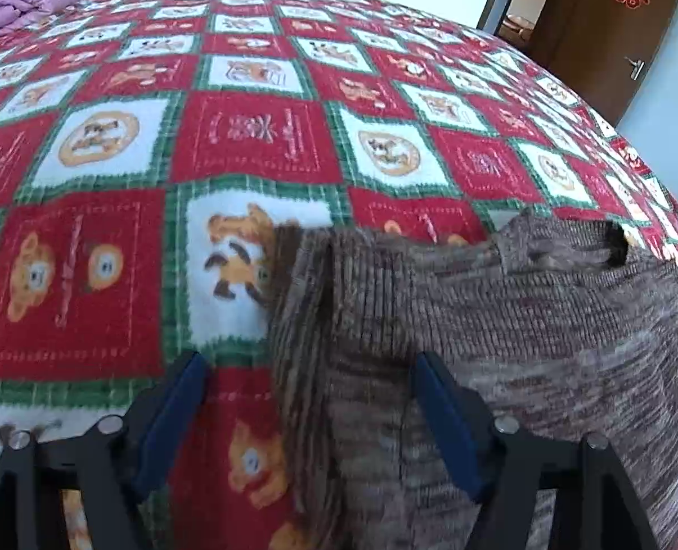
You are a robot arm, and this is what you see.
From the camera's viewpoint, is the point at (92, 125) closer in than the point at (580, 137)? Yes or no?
Yes.
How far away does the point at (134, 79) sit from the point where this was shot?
20.3 centimeters.
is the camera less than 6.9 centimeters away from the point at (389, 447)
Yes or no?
No.
